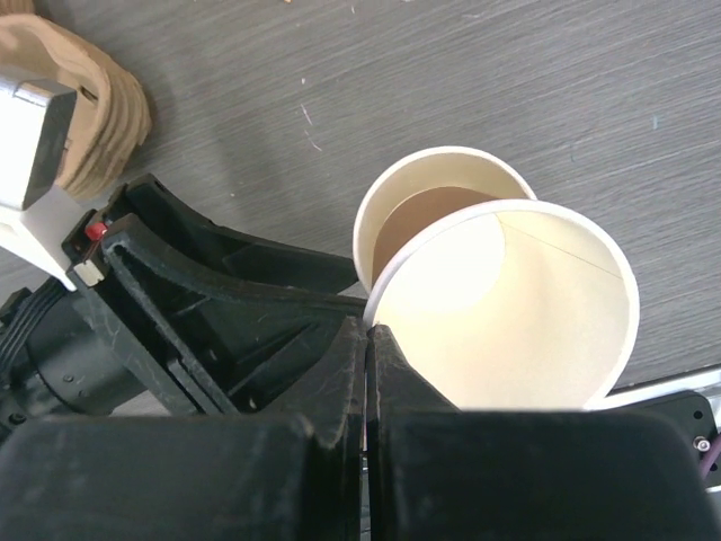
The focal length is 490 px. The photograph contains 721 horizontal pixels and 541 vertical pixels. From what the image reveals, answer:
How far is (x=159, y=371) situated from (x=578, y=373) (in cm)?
15.4

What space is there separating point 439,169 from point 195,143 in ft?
0.802

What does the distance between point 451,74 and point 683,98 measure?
16.2 cm

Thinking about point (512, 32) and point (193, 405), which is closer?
point (193, 405)

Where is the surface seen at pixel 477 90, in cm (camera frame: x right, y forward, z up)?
(8.5, 35.2, 13.0)

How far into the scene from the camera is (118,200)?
0.215m

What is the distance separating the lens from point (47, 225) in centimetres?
17.8

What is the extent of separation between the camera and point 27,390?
0.194 metres

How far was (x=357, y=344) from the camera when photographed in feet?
0.401

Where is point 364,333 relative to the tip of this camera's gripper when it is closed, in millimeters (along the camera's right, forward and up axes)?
(-1, -15, 3)

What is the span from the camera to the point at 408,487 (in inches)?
1.26

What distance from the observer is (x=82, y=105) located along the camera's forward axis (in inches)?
14.01

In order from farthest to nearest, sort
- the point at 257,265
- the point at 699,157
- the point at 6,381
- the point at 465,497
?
the point at 699,157 > the point at 257,265 > the point at 6,381 > the point at 465,497

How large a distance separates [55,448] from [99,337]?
182 millimetres

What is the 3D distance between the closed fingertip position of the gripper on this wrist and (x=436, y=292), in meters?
0.068

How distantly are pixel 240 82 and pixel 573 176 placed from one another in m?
0.261

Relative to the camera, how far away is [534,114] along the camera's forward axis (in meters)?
0.347

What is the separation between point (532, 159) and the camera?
0.349 m

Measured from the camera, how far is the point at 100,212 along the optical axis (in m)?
0.209

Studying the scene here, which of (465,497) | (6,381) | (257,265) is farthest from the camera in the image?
(257,265)

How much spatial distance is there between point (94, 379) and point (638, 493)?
0.696 feet

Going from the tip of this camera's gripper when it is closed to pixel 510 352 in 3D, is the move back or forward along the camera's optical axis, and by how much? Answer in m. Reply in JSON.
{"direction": "forward", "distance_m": 0.032}

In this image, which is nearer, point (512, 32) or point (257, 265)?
point (257, 265)

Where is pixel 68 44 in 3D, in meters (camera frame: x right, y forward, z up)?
(-0.184, 0.312, 0.142)

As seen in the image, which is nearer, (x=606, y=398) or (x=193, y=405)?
(x=193, y=405)

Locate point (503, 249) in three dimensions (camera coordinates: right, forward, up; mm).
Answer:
(60, 201, 9)

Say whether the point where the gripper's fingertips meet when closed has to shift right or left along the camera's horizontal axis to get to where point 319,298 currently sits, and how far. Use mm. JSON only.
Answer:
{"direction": "left", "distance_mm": 20}
